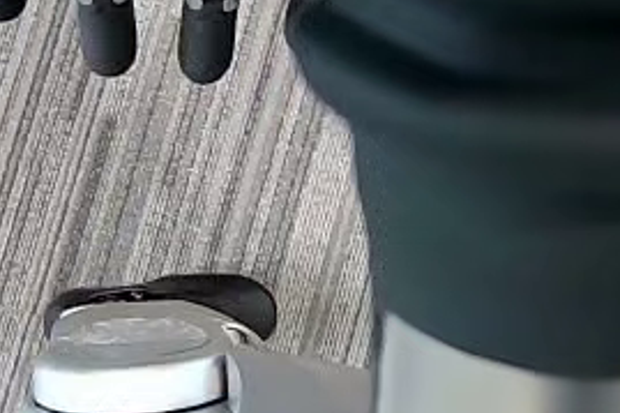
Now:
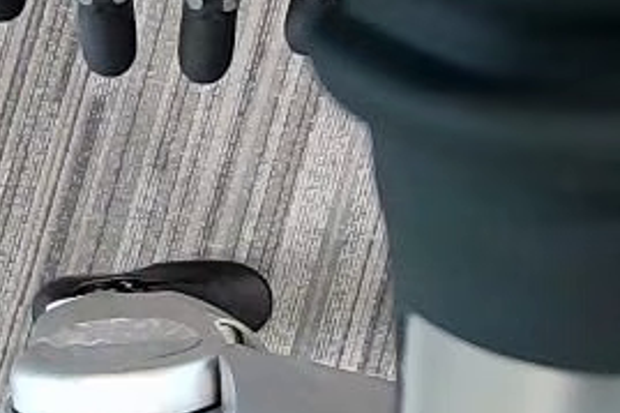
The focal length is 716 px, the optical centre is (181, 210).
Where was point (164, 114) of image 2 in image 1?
[173, 132]
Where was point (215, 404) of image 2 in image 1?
[222, 398]
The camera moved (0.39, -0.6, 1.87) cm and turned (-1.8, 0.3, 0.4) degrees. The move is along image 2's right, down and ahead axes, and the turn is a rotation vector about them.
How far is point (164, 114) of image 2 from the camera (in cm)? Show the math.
Same point in image 1: (173, 132)
Lens distortion: small
Without the rotation = (173, 132) rotated by (1.8, -0.3, -0.4) degrees = (169, 109)
Parallax in x = 169 − 164 = 5 px, too small to triangulate
Depth ≈ 53.6 cm
